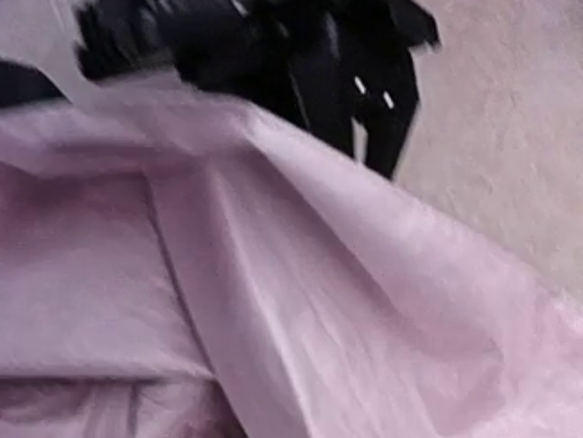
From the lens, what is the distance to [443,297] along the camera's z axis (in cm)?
13.8

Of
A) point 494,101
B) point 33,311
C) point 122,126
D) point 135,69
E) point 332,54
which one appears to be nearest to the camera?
point 122,126

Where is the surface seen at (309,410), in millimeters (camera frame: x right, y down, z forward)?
(4, 40, 130)

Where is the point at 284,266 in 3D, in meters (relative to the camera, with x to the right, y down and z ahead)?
(-0.001, 0.010, 0.135)

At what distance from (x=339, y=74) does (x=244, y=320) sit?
12.3 cm

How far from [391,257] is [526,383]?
58 mm

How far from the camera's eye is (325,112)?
0.23 m

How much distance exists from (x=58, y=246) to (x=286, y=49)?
11.9cm

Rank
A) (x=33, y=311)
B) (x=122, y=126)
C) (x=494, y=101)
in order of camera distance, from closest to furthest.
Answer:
(x=122, y=126)
(x=33, y=311)
(x=494, y=101)

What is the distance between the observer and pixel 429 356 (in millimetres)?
145

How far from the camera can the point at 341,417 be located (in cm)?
13.4

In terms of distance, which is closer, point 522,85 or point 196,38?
point 196,38

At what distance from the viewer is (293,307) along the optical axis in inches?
5.27

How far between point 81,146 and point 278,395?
0.220 feet

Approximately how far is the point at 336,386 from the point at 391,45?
15.6 cm

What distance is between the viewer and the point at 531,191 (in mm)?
423

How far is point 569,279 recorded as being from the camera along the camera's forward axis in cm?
37.6

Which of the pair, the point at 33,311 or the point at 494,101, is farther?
the point at 494,101

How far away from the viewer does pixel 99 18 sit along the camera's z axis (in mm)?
178

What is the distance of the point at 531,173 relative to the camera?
43.4 cm

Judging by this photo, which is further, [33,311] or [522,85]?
[522,85]

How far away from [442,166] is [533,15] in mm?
221

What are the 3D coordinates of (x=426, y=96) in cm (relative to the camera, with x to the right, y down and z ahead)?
(10.9, -9.8, 49.6)
